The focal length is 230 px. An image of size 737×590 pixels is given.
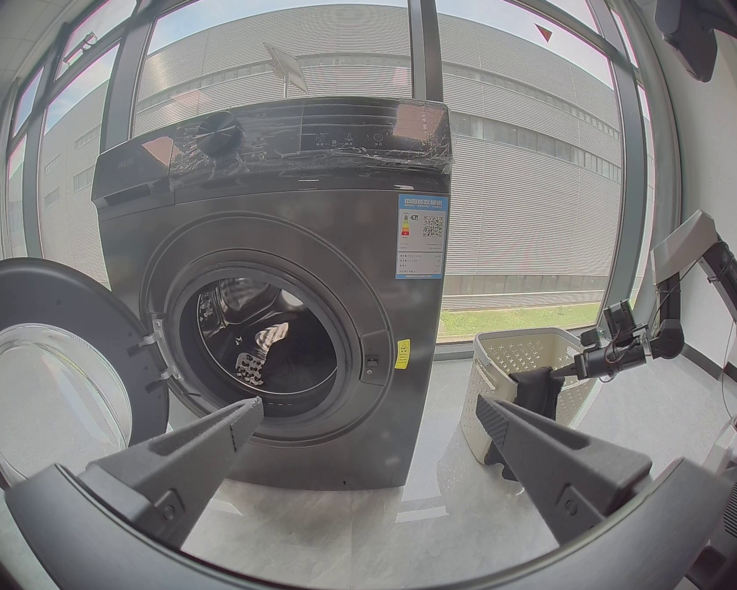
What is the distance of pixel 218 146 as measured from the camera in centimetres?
21.3

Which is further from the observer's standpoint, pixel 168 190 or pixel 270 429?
pixel 270 429

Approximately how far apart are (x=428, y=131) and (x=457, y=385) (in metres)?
0.963

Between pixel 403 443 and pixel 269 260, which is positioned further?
pixel 403 443

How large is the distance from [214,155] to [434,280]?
335 mm

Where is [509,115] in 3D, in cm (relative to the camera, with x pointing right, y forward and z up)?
(63.2, 73.1, 78.6)

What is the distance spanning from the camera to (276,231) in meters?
0.275

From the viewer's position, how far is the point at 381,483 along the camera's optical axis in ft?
1.642

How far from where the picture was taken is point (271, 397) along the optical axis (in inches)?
17.83

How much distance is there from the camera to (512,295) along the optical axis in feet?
3.468

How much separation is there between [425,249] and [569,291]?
54.49 inches

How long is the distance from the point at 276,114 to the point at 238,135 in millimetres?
53

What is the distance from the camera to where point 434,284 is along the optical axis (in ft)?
1.022

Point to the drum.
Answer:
(264,344)

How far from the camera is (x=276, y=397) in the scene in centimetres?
45.6

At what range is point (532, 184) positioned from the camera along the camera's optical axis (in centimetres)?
85.9

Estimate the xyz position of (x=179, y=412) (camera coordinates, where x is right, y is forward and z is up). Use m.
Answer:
(-0.413, 0.375, -0.263)

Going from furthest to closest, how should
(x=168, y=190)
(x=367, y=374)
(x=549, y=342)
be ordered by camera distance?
1. (x=549, y=342)
2. (x=367, y=374)
3. (x=168, y=190)
